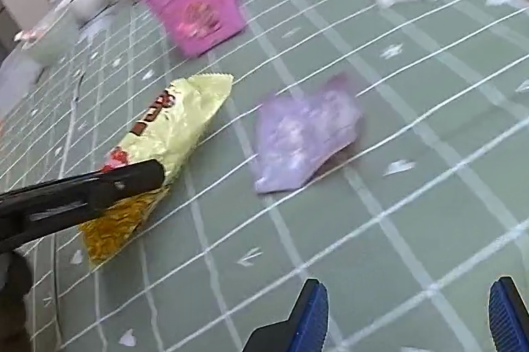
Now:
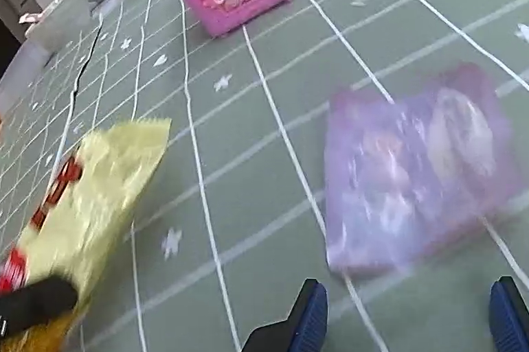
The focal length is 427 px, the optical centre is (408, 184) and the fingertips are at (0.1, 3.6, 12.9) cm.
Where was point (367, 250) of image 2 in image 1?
[279, 180]
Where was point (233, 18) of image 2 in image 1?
[203, 44]
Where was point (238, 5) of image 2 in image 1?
[205, 36]
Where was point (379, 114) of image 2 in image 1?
[291, 107]
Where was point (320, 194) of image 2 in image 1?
[253, 155]
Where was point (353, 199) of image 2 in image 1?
[273, 154]
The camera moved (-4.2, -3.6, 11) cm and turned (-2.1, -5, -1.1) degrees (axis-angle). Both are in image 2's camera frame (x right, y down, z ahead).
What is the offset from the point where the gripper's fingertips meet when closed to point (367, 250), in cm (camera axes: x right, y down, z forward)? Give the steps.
Same point in image 1: (279, 180)
Lens distortion: small
Without the rotation = (279, 180) rotated by (2.1, 5, 1.1) degrees = (319, 163)
Shift in y = 163 - 250 = -87 px
Pixels from centre = 163 - 184 = -21 px
Depth = (focal length * move down - pixels from centre * move ahead) / shift = (427 * (-3.6) - (-21) * 11) / (-87) = (-1537.2 - (-231)) / (-87) = -1306.2 / (-87) = 15.0 cm
Right of the camera = (x - centre x) * depth / focal length = (367 - 408) * 15.0 / 427 = -1.4 cm
Down from the camera = (y - centre y) * depth / focal length = (250 - 184) * 15.0 / 427 = 2.3 cm
Offset = (right, down, depth) - fingertips = (-1.4, 2.3, 15.0) - (0.1, 3.6, 12.9) = (-1.5, -1.3, 2.1) cm
Between the fingers? no
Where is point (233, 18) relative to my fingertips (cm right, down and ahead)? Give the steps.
Same point in image 1: (203, 44)
Lens distortion: too large to triangulate
Estimated depth: about 26.0 cm
Right of the camera: about -12.0 cm
Down from the camera: about -11.5 cm
Offset = (right, down, depth) - fingertips = (-12.0, -11.5, 26.0) - (0.1, 3.6, 12.9) = (-12.1, -15.1, 13.1) cm
Between the fingers? no
